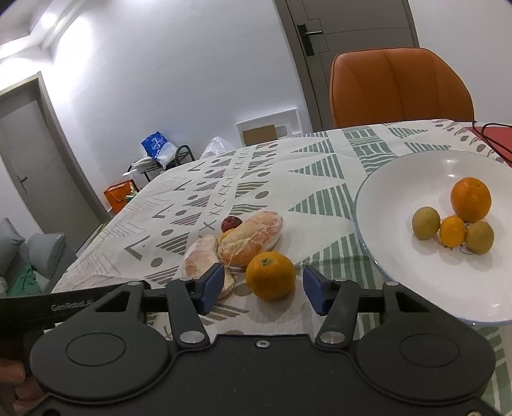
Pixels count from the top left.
- In a mirror-image copy of this photo, is the yellow-green oval fruit @ (425, 218) to the right or left of the round orange @ (271, 275)?
A. left
B. right
- A.
- Would the round orange @ (271, 275) have to shift left in the image to move horizontally toward the yellow-green oval fruit @ (425, 218)?
A. yes
B. no
- B.
